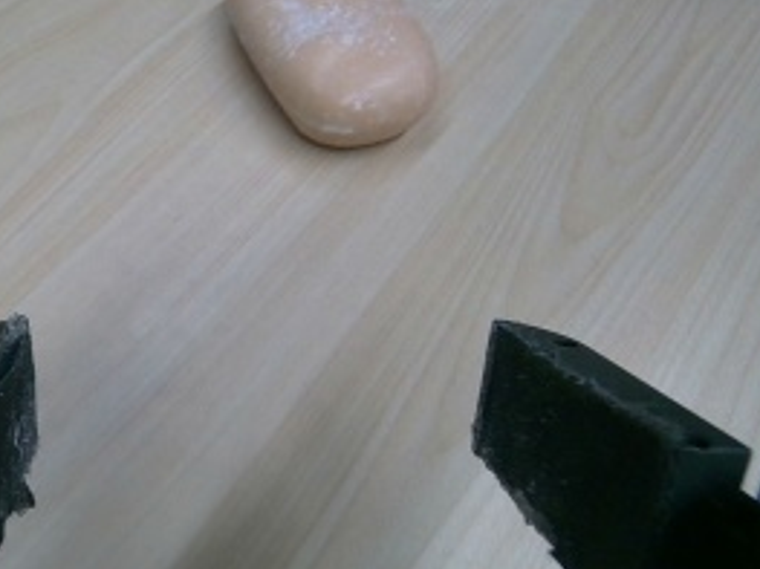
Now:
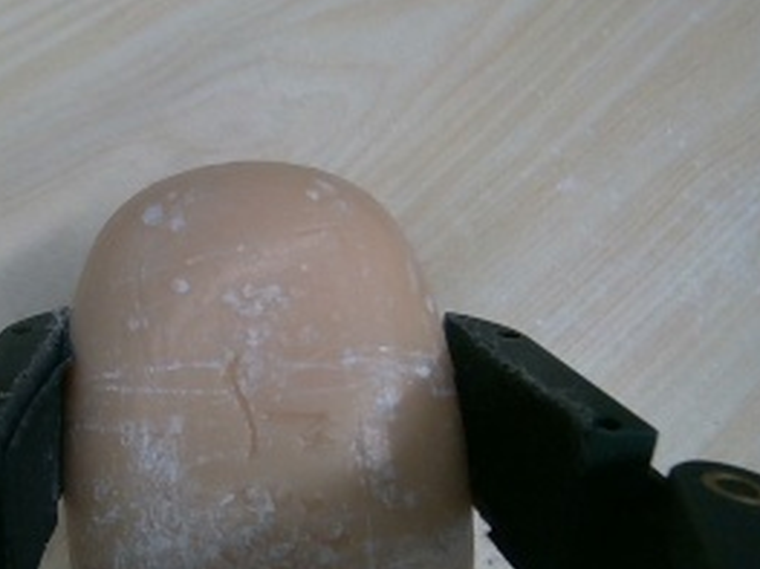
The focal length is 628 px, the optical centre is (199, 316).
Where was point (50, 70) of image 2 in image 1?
out of view
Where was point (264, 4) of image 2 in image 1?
out of view
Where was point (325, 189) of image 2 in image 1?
out of view
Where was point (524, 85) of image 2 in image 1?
out of view
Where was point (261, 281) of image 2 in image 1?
out of view
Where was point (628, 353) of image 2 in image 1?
[495, 12]
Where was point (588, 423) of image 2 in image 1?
on the gripper
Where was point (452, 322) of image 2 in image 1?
on the gripper
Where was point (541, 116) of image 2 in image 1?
out of view
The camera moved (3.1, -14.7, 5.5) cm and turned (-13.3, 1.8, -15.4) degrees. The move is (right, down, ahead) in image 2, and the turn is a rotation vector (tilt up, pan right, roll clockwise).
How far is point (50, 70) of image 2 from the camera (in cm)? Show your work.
Same point in image 1: out of view, so can't triangulate
Estimated depth ≈ 16.2 cm
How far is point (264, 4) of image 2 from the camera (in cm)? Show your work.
Same point in image 1: out of view, so can't triangulate
Estimated depth ≈ 17.5 cm
